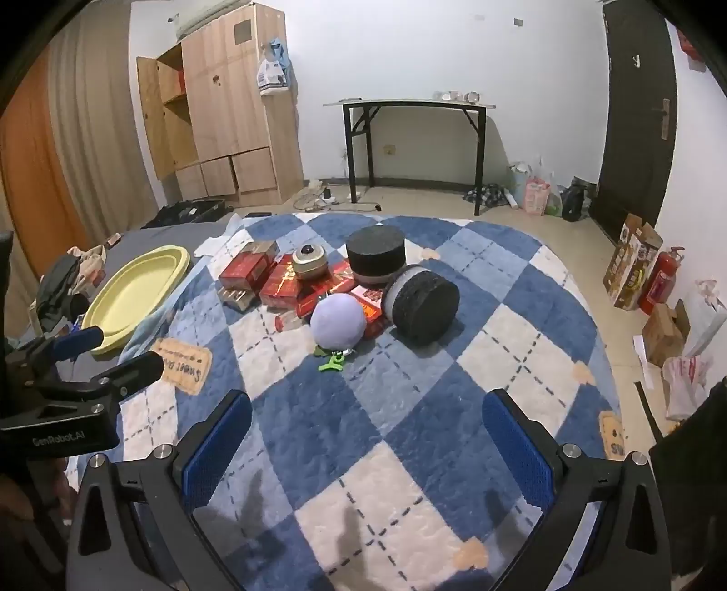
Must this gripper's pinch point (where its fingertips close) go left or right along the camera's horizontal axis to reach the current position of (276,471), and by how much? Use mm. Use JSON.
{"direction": "left", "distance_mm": 83}

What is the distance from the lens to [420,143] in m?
1.726

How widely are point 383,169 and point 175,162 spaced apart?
1798 millimetres

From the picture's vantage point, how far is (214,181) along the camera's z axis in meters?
1.821

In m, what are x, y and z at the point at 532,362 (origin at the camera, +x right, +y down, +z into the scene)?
(0.164, 0.052, 0.245)

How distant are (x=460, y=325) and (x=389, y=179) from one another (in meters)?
1.962

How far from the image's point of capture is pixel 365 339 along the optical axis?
300mm

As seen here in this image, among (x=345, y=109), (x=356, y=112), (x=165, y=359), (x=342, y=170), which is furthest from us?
(x=342, y=170)

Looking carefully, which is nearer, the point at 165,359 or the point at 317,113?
the point at 165,359

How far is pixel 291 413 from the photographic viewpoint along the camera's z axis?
0.259 m

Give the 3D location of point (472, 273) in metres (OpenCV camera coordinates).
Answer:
(0.136, -0.048, 0.350)

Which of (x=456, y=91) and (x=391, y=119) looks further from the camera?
(x=391, y=119)

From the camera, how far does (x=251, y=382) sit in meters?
0.294

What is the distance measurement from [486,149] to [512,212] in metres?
0.495

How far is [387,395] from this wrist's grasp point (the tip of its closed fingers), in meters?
0.130

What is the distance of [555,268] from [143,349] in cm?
61.7

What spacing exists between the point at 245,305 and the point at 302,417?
0.634 feet

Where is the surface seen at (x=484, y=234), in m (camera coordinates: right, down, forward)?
(0.184, -0.121, 0.413)

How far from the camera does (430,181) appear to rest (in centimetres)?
189.8

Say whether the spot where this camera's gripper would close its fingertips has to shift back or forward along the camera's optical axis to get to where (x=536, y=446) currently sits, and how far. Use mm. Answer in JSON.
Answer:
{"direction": "back", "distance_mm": 62}

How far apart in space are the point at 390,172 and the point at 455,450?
2090mm

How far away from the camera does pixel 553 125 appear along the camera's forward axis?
1.299 meters

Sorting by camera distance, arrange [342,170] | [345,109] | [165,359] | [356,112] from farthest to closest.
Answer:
[342,170], [356,112], [345,109], [165,359]

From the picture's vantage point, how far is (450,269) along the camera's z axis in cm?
36.2

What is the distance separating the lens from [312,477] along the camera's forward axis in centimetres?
20.3

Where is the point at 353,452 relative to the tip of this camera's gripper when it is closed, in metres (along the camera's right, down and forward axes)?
(-0.014, 0.082, 0.086)

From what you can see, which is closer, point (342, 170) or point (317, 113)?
point (317, 113)
